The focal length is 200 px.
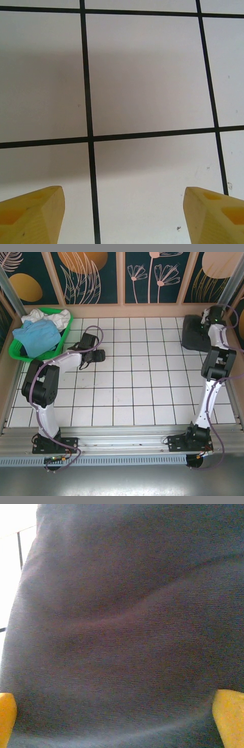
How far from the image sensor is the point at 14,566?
18.9cm

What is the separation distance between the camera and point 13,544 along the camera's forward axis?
19.3cm

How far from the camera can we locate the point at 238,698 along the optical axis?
8.1 centimetres

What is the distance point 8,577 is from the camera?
188 mm

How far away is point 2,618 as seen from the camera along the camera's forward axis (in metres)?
0.182

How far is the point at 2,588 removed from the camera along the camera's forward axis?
187 millimetres

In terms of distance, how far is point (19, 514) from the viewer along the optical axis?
0.589 feet
